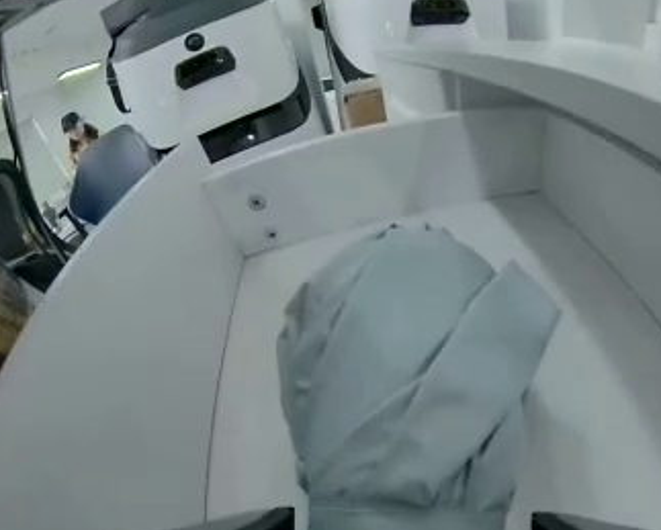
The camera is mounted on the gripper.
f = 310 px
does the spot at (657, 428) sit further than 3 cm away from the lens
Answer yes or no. Yes
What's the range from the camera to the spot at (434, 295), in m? 0.093
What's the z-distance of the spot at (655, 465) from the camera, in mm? 68
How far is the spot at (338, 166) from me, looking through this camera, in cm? 25.5
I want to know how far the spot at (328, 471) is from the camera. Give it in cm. 7.3
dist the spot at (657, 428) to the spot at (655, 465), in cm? 2.0
